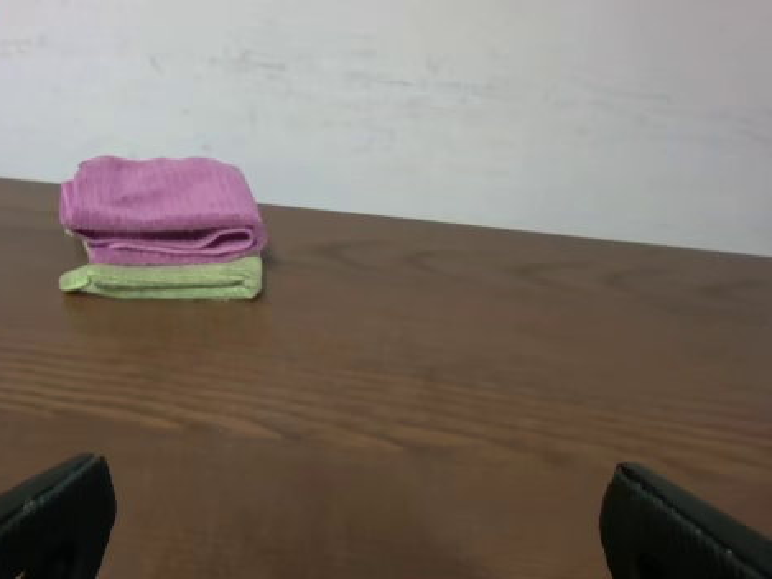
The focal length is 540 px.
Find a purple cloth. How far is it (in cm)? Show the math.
Position in the image: (158, 211)
Opposite edges: (60, 210), (257, 210)
Size in pixels = 257 - 60 = 197 px
True size: about 15.2 cm
Distance = focal length * true size / size in pixels = 540 * 15.2 / 197 = 41.7 cm
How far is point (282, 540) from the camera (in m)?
0.269
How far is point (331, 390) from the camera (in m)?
0.366
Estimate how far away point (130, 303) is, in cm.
42.8
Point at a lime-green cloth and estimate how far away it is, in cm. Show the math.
Position in the image: (213, 280)
Opposite edges: (61, 277), (260, 277)
Size in pixels = 260 - 61 = 199 px
True size: about 15.7 cm
Distance = focal length * true size / size in pixels = 540 * 15.7 / 199 = 42.6 cm
